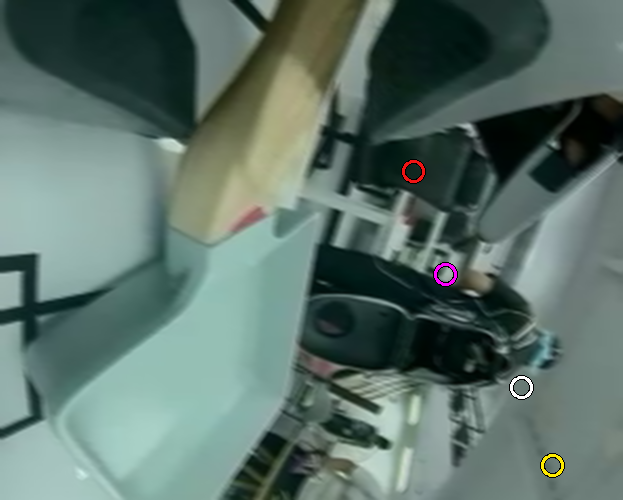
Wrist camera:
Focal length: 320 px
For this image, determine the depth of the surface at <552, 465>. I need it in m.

2.17

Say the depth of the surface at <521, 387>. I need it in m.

3.12

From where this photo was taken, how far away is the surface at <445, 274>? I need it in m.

2.96

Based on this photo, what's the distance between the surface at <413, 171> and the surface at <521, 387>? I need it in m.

2.89

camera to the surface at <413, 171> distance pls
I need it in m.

2.15

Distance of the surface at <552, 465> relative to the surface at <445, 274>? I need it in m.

2.13

